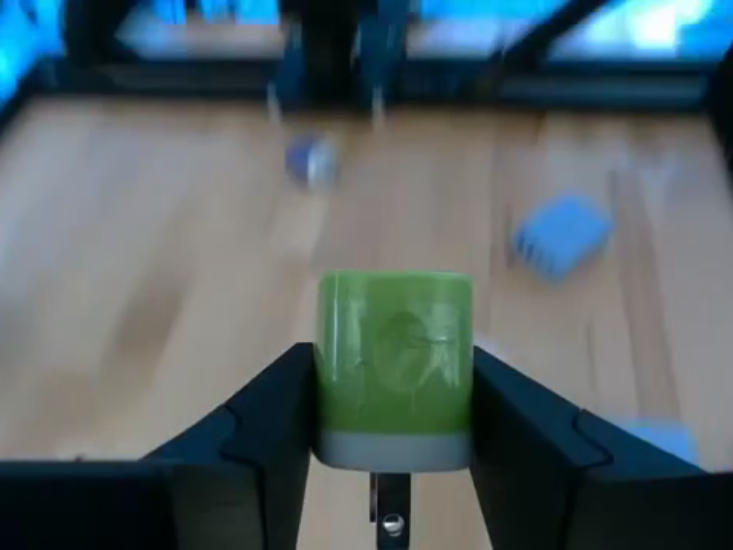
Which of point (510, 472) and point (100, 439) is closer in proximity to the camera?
point (510, 472)

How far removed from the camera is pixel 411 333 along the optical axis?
0.285 ft

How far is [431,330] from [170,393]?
1.007 feet

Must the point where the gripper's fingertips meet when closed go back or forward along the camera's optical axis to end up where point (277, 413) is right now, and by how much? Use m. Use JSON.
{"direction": "back", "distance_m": 0.039}

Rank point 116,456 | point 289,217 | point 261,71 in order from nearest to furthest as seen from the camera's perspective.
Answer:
1. point 116,456
2. point 289,217
3. point 261,71

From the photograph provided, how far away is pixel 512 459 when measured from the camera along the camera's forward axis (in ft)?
0.249

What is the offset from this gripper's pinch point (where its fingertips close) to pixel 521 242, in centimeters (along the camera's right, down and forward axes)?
(11.2, -4.5, 27.0)

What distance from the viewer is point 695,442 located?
306 mm

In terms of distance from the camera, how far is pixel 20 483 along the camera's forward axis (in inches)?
1.33

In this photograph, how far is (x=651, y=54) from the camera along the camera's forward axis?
49.1 centimetres

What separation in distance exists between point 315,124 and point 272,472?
0.474m

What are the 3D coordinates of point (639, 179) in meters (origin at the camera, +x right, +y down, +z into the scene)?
(0.230, -0.081, 0.430)

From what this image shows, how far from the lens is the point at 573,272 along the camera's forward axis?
0.381 m

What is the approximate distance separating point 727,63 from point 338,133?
338mm

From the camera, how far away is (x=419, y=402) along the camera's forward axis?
0.086 metres

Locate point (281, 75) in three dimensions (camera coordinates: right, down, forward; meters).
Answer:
(-0.089, -0.209, 0.514)

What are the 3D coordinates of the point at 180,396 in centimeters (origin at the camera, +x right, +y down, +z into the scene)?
(-13.2, 8.6, 34.2)

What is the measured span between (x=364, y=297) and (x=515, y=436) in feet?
0.109

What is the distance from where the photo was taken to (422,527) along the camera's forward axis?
0.286m

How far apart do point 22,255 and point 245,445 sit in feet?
1.550

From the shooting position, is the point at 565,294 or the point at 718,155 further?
the point at 718,155

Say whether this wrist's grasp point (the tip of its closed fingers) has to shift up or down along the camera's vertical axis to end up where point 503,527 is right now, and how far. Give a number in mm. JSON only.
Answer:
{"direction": "down", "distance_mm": 20}

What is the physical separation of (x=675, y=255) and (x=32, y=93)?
68.1 cm

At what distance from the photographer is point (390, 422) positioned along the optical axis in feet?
0.283

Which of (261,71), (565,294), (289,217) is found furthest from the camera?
(261,71)

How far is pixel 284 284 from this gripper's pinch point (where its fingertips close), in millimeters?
290

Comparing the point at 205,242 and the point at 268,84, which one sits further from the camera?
the point at 268,84
